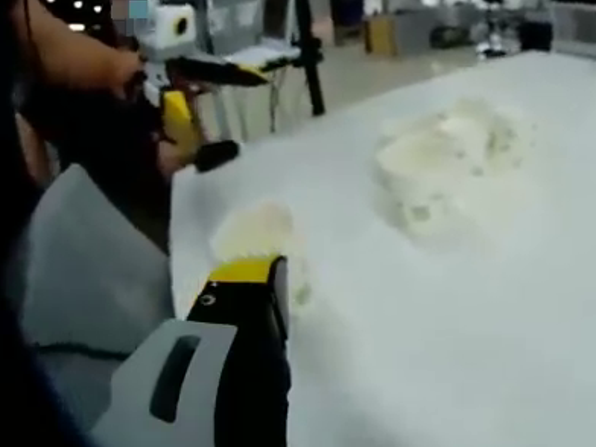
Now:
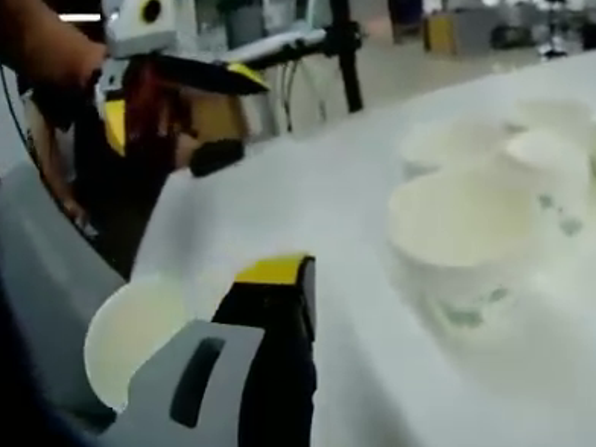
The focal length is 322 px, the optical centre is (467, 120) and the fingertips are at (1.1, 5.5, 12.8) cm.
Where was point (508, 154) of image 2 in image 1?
[455, 151]
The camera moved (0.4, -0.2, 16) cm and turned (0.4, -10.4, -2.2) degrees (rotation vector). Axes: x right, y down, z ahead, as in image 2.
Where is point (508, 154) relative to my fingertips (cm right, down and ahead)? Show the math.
In image 1: (455, 151)
Lens distortion: small
Corrected for the turn = (455, 151) rotated by (-0.4, 10.4, 2.2) degrees = (513, 154)
Disparity in x = 513 - 508 = 5 px, too small to triangulate
Depth ≈ 19.1 cm
Right of the camera = (x - centre x) · depth / focal length = (508 - 467) · 19.1 / 322 = 2.4 cm
Down from the camera = (y - centre y) · depth / focal length = (154 - 120) · 19.1 / 322 = 2.0 cm
From the fingertips = (right, down, depth) - fingertips = (2.4, 2.0, 19.1) - (1.1, 5.5, 12.8) = (1.3, -3.5, 6.3) cm
Would the fingertips close on that exact spot? no
